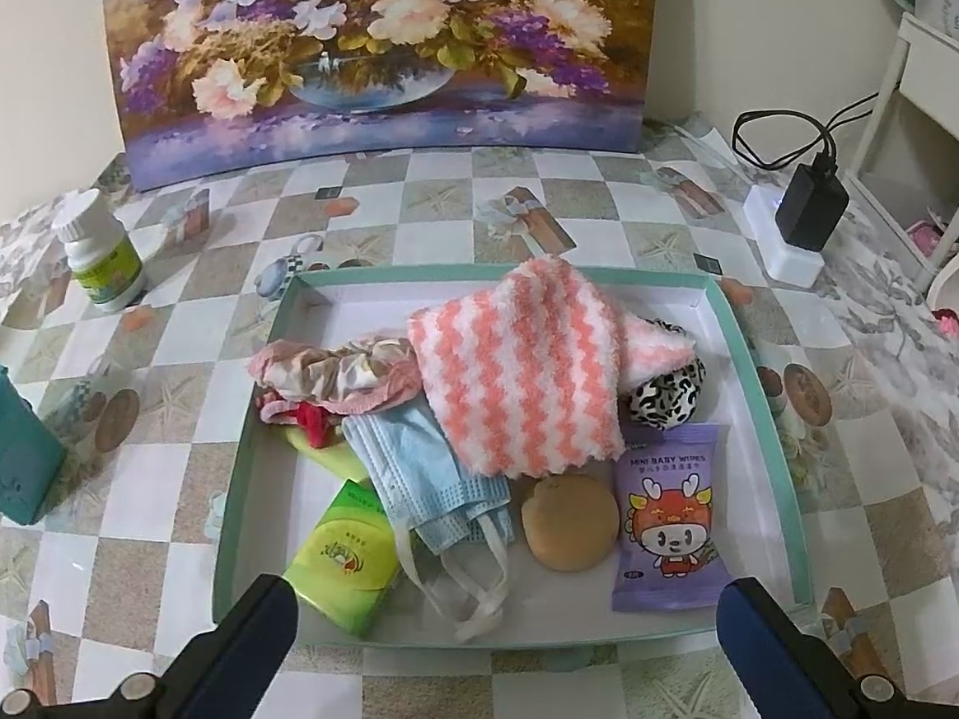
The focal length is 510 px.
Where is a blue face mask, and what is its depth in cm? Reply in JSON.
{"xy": [422, 483], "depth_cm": 24.0}
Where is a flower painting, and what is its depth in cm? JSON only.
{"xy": [454, 7], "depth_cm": 36.2}
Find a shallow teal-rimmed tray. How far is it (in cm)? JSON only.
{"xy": [280, 491], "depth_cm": 26.5}
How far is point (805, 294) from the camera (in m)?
0.379
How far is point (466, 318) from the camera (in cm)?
22.9
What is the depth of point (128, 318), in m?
0.340
